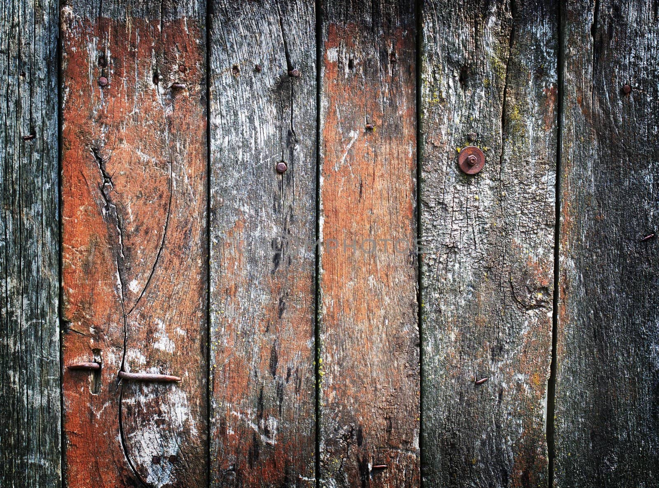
| max dimension of the bent rusty nail at column 148, row 377 (inches) | 2.4 |
| grip width for the bent rusty nail at column 148, row 377 (inches) | 0.3 |
